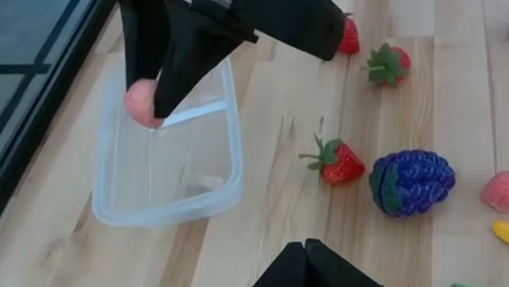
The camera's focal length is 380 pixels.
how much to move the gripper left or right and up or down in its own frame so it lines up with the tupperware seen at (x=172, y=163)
left 9.9 cm; down 4.2 cm
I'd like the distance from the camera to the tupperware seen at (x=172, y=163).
35.7 cm
